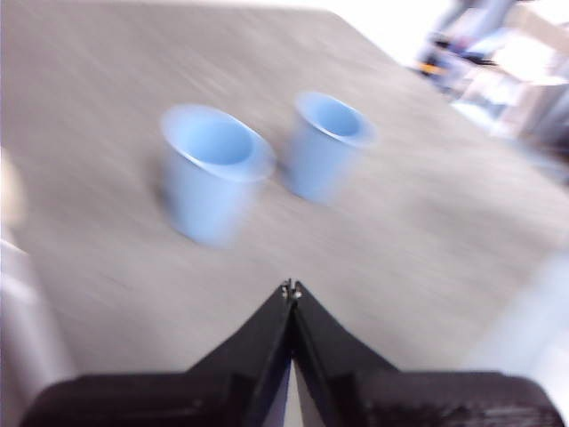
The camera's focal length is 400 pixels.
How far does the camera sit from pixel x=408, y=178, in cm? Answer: 63.3
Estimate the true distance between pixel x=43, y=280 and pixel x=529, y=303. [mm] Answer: 543
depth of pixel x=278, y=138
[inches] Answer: 23.1
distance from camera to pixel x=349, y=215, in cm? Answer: 52.1
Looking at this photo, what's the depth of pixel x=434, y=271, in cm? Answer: 50.1
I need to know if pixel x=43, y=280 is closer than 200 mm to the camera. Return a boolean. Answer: False
